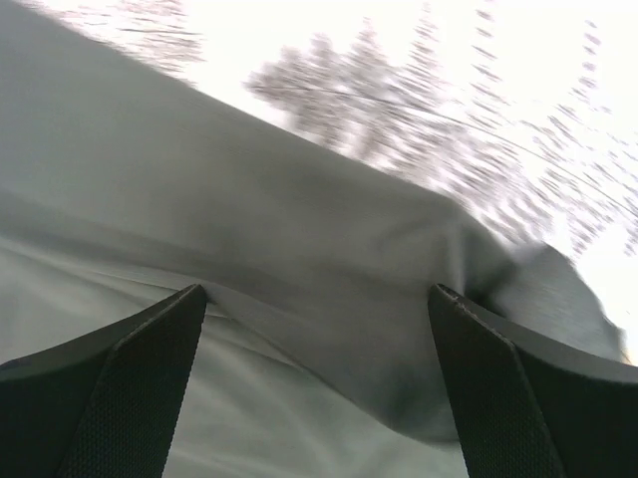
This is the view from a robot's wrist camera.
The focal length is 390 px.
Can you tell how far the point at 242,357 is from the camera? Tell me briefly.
Looks like 18.1 centimeters.
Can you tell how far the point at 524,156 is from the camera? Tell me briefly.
Looks like 13.8 centimeters.
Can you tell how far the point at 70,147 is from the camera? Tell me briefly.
Looks like 15.6 centimeters.
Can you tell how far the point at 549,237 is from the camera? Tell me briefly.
Looks like 14.7 centimeters.
